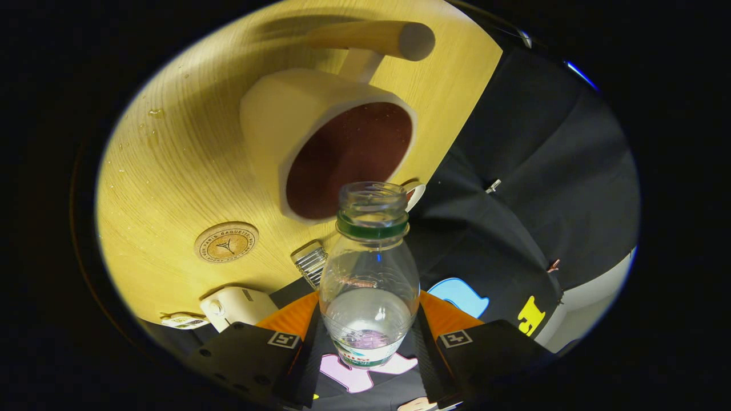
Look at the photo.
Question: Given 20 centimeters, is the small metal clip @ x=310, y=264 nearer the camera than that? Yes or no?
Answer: no

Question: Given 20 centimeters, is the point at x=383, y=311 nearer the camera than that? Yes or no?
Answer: yes

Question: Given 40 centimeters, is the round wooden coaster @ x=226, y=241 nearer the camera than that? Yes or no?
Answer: yes

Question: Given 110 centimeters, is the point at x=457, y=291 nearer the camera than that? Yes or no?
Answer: yes

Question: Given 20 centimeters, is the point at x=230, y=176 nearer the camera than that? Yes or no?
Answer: yes

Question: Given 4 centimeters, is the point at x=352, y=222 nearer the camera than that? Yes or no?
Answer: no

